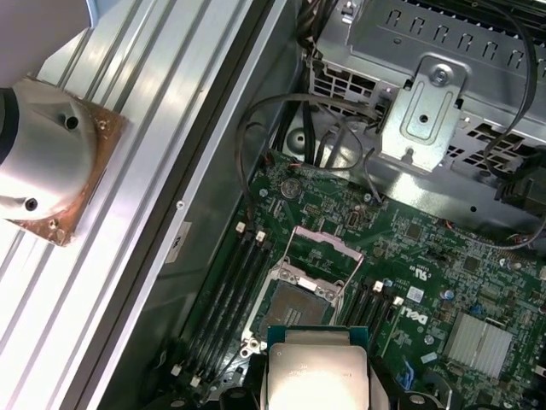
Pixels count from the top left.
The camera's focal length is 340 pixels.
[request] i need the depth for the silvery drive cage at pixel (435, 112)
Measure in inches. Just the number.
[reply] 10
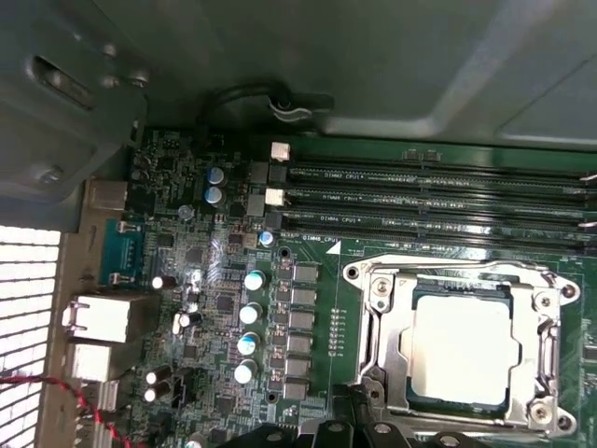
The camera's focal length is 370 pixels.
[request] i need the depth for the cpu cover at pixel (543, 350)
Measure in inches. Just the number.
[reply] 6
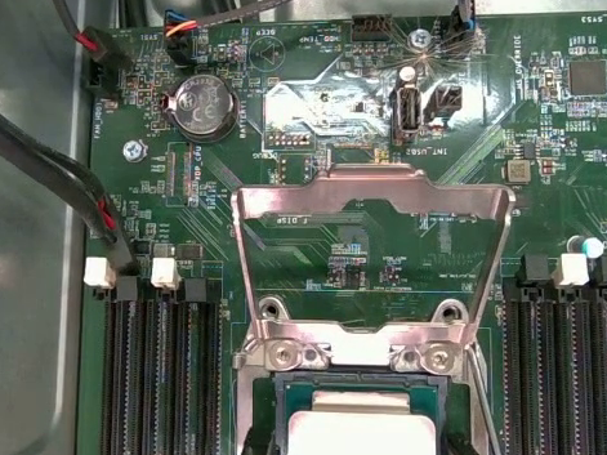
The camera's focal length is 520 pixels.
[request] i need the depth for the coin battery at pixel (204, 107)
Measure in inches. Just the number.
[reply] 6
